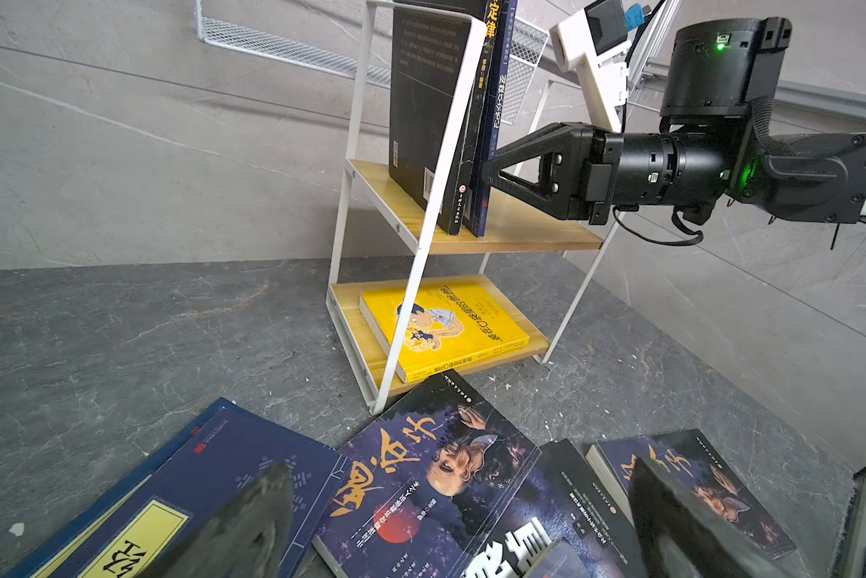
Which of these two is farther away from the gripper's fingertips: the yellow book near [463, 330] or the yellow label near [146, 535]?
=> The yellow book
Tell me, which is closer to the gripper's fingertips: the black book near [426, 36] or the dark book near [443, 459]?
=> The dark book
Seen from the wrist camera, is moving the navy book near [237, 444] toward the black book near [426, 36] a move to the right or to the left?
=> Right
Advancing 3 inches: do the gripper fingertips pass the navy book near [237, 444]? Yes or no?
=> No
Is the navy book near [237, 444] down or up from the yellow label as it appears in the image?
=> Up
